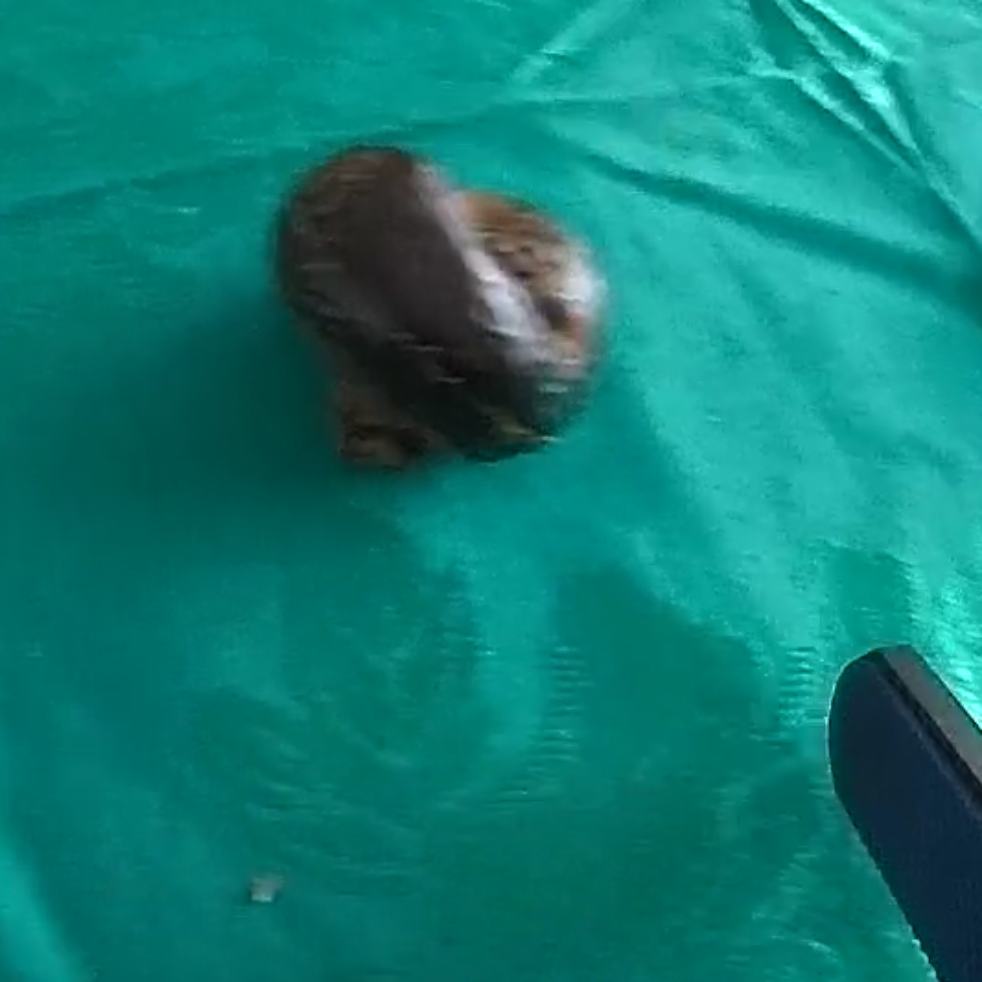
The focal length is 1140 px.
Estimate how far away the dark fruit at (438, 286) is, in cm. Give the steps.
True size ≈ 3.2 cm
Edge pixels: (424, 159), (457, 458)
Size in pixels = √((457 - 424)² + (458 - 159)²) = 301 px
Depth = focal length · true size / size in pixels = 1140 · 3.2 / 301 = 12.1 cm
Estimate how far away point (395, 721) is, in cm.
11.5
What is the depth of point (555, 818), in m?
0.110
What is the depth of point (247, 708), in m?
0.115
